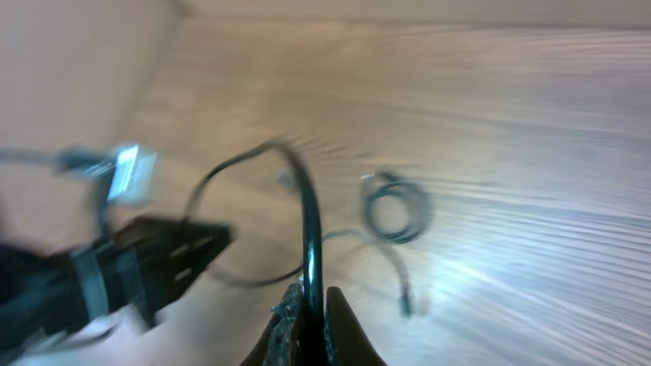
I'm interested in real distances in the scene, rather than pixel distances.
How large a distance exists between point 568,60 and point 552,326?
0.355m

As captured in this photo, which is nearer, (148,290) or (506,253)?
(148,290)

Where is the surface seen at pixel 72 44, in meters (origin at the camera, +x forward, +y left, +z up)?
(0.703, 0.537, 0.295)

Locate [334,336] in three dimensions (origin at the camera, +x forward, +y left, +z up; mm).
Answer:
(64, -2, -30)

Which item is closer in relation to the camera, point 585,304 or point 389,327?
point 585,304

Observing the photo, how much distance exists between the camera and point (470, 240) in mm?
437

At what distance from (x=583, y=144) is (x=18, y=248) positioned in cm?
57.1

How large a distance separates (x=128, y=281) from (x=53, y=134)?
68.1cm

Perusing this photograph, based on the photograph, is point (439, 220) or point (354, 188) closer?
point (439, 220)

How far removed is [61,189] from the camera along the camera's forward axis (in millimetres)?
755

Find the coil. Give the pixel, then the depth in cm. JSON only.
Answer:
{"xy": [396, 207], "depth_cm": 49.1}

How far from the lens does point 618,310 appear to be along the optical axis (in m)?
0.356

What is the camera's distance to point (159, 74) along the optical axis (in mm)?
854

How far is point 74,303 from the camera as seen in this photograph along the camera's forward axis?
0.713 ft

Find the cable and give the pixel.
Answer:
(308, 220)

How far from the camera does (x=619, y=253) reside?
37.0 cm

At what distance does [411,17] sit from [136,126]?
68.5cm

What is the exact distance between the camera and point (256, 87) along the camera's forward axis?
690mm

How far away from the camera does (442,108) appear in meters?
0.510
